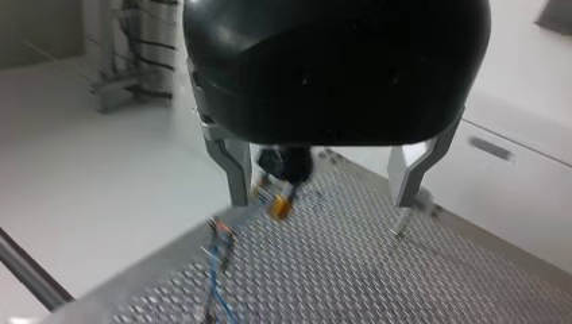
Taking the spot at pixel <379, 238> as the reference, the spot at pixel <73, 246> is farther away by 2 feet.
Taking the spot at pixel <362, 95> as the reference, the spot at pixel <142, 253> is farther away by 5 feet.
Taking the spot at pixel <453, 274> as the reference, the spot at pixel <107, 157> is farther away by 4 feet.
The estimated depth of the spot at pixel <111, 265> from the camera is 5 feet.
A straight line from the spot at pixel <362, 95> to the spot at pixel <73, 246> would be 5 feet long.
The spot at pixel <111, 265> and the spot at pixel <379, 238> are 3 feet apart.
